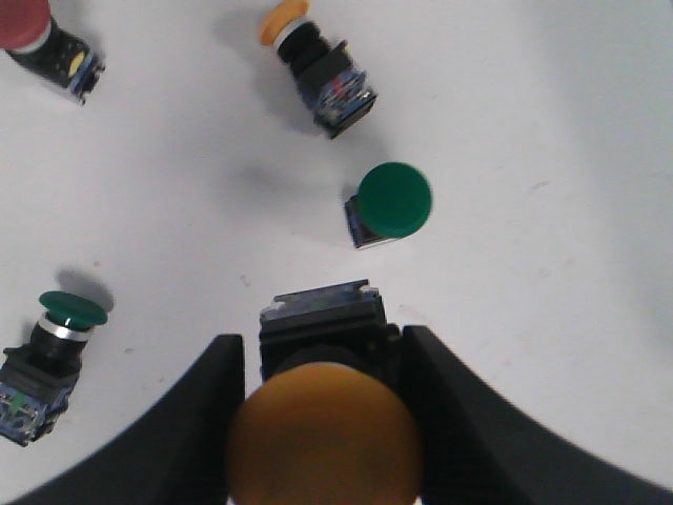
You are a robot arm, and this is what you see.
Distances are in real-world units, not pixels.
Straight-line distance, point x=347, y=281 to point x=537, y=315: 123 mm.
Weighing point x=219, y=394 against point x=313, y=16 for camera distance, the nearer is point x=219, y=394.
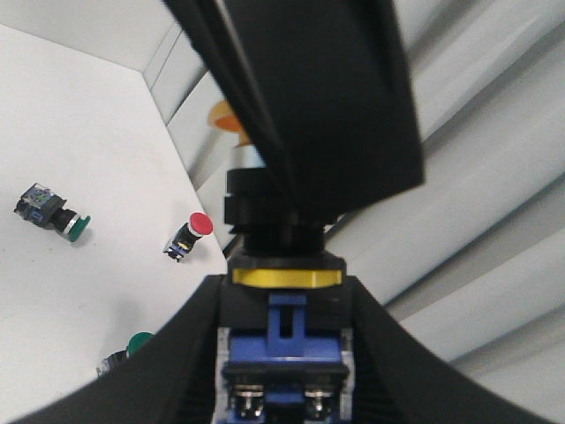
Straight-line distance, point x=360, y=300 to point x=31, y=73: 755 mm.
Weighing point x=63, y=150 against point x=273, y=27 for camera distance, the nearer is point x=273, y=27.
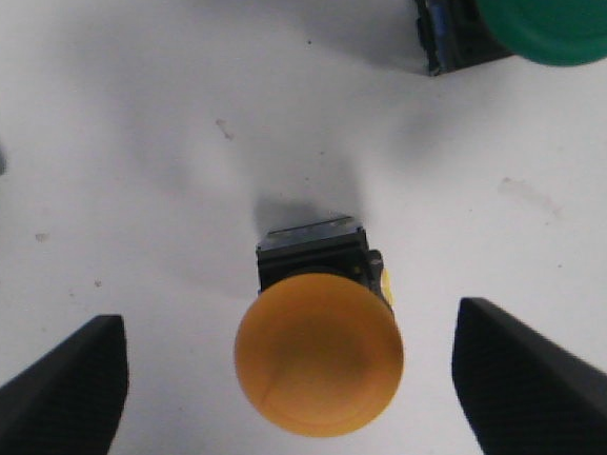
Straight-line distance, point x=269, y=169 to point x=100, y=325: 100 mm.
Weighing point x=324, y=179 against point x=100, y=325 for camera distance, the nearer is point x=100, y=325.
